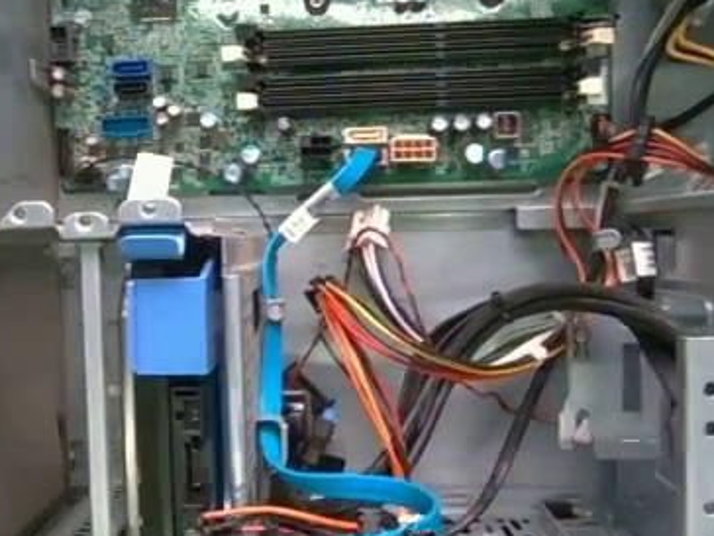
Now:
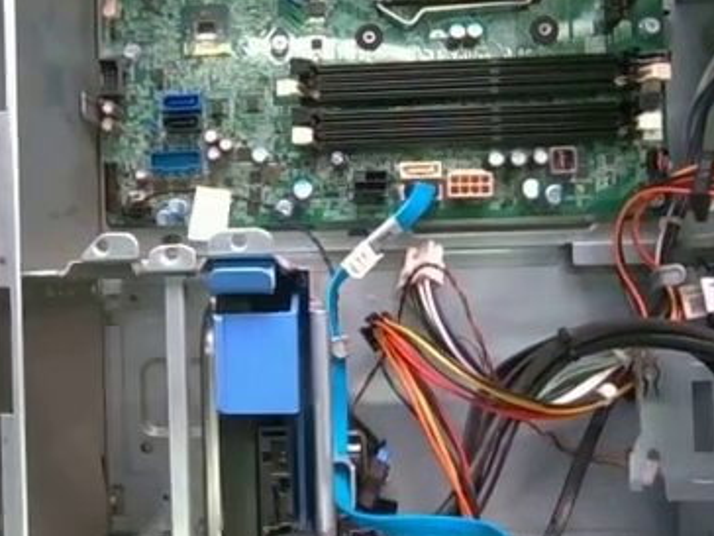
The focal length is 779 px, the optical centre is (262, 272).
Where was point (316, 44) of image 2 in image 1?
[264, 9]
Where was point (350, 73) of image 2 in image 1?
[297, 38]
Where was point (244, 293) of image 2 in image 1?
[155, 259]
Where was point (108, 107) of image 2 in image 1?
[59, 73]
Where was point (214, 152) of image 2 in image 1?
[163, 117]
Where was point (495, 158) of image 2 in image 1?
[438, 123]
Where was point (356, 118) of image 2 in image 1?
[301, 84]
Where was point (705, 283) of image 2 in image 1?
[636, 248]
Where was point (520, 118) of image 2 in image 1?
[465, 83]
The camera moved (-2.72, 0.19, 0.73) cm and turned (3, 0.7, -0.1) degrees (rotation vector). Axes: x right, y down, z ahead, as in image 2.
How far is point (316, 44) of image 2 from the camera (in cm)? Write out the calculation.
Same point in image 1: (264, 9)
Lens distortion: small
Without the rotation = (264, 9) rotated by (-3, -0.7, 0.1) degrees = (255, 54)
Shift in x = 255 − 316 = -61 px
Pixels from centre = 255 − 262 = -7 px
Depth = (focal length × move right − pixels from centre × move ahead) / shift = (779 × (-2.72) − (-7) × 0.73) / (-61) = (-2118.88 − (-5.11)) / (-61) = -2113.77 / (-61) = 34.7 cm
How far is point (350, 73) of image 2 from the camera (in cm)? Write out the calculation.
Same point in image 1: (297, 38)
Lens distortion: small
Without the rotation = (297, 38) rotated by (-3, -0.7, 0.1) degrees = (287, 82)
Shift in x = 287 − 350 = -63 px
Pixels from centre = 287 − 262 = 25 px
Depth = (focal length × move right − pixels from centre × move ahead) / shift = (779 × (-2.72) − 25 × 0.73) / (-63) = (-2118.88 − 18.25) / (-63) = -2137.13 / (-63) = 33.9 cm
